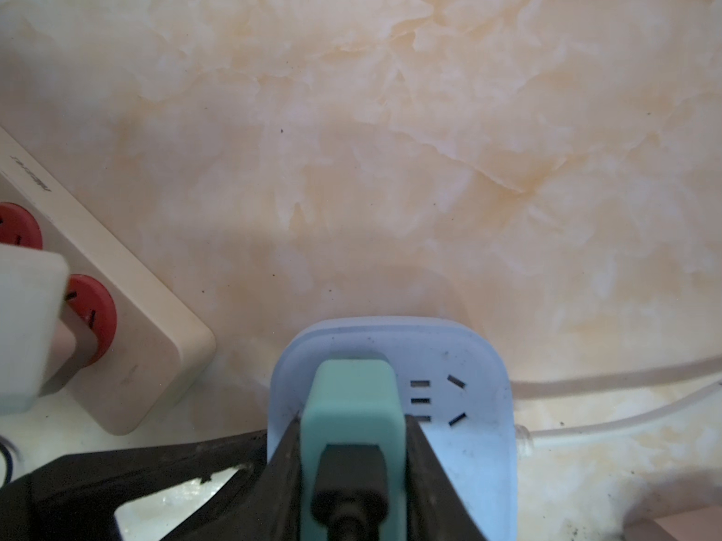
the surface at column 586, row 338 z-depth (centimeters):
15.4
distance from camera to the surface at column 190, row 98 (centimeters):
16.0
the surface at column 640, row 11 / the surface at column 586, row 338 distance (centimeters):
15.7
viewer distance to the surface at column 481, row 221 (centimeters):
15.7
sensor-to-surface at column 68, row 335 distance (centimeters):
11.6
